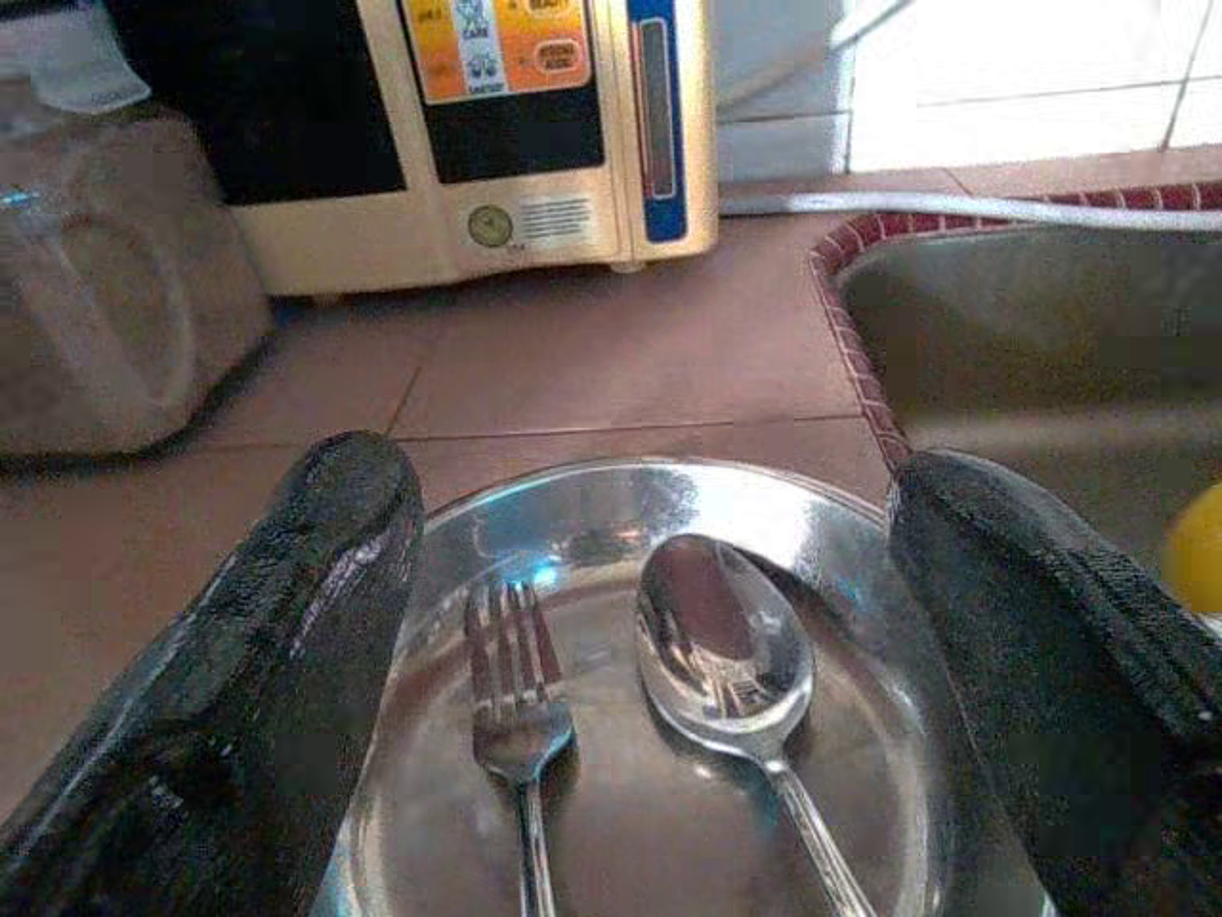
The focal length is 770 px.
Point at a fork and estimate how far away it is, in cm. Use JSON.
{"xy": [516, 713], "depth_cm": 18.2}
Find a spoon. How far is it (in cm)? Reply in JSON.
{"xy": [730, 658], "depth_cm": 17.7}
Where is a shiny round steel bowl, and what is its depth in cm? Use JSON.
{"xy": [867, 631], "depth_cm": 18.0}
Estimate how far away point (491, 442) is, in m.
0.28
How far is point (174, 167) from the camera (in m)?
0.28
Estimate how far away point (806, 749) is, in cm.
16.9
